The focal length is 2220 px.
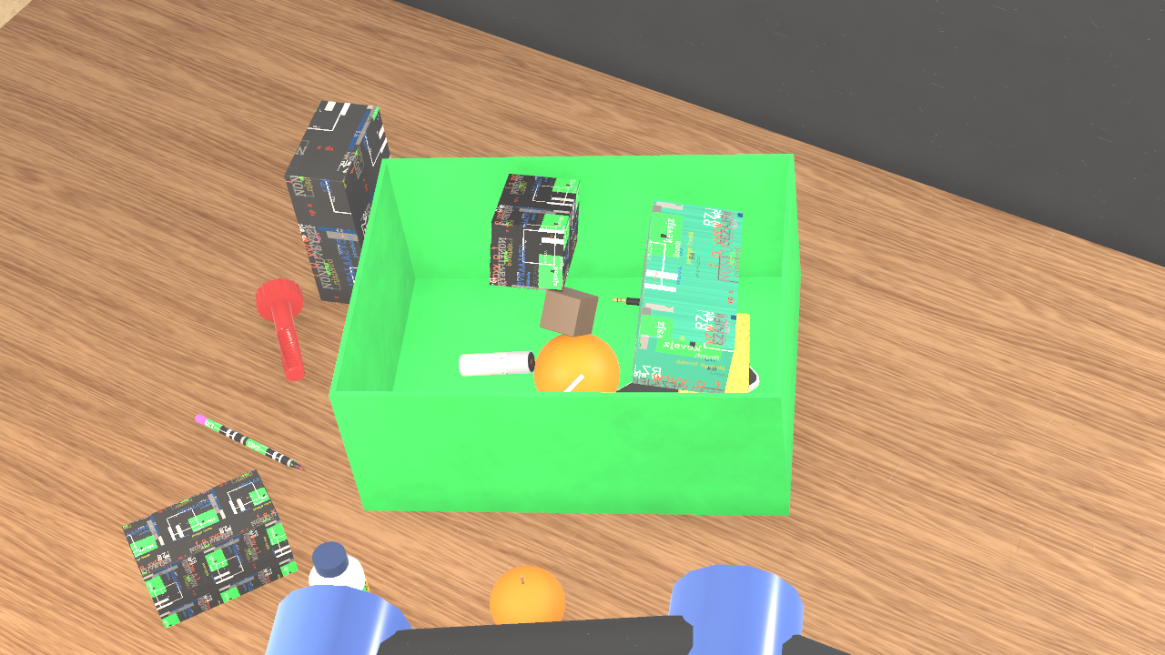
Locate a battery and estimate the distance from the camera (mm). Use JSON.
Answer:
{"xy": [497, 363], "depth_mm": 2094}

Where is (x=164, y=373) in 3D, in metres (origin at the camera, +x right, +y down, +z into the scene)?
(-0.422, 0.046, 2.238)

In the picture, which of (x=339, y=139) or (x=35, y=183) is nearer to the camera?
(x=339, y=139)

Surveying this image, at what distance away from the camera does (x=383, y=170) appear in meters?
2.15

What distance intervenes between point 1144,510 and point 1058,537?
0.08m

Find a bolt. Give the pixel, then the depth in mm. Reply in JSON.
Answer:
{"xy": [282, 311], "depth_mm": 2230}

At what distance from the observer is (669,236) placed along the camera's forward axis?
2080 mm

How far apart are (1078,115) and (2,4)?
1625 mm

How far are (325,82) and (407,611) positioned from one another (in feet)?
2.43

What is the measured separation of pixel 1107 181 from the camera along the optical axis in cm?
214.7

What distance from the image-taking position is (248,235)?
7.731 ft

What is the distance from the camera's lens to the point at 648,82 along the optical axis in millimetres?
2435

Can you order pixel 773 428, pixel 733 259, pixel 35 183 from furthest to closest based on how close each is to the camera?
1. pixel 35 183
2. pixel 733 259
3. pixel 773 428

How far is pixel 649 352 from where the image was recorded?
6.560 ft

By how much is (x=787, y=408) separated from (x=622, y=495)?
17.2 cm

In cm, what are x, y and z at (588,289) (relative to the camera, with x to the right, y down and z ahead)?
(0.6, -3.8, 224.4)

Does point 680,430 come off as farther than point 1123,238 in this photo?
No

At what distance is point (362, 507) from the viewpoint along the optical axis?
209.5cm

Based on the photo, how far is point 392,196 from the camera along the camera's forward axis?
2.18 meters
